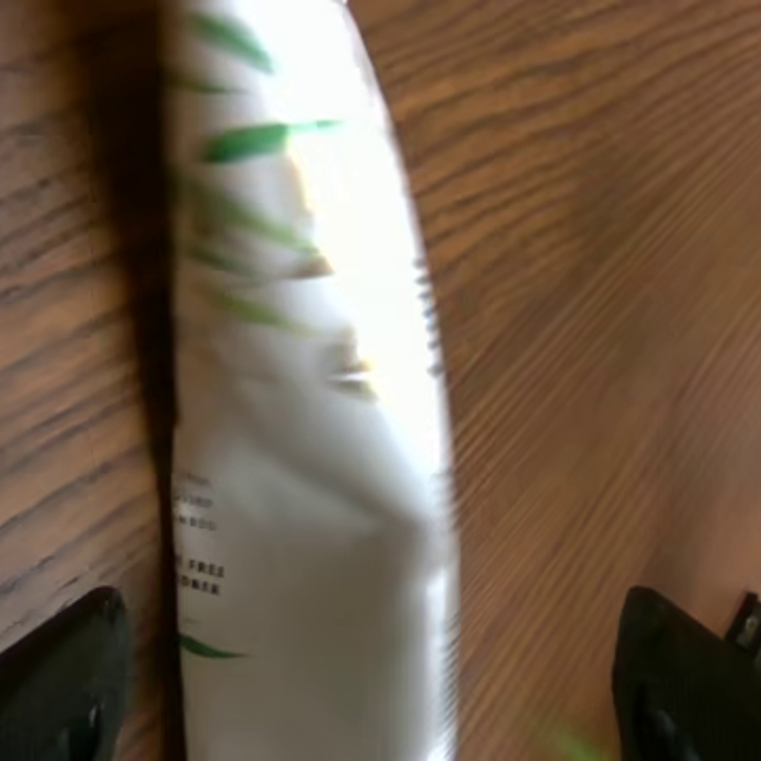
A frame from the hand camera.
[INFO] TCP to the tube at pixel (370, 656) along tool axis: 2.1 cm
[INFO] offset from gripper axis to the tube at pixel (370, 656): right by 0.2 cm, then down by 2.9 cm
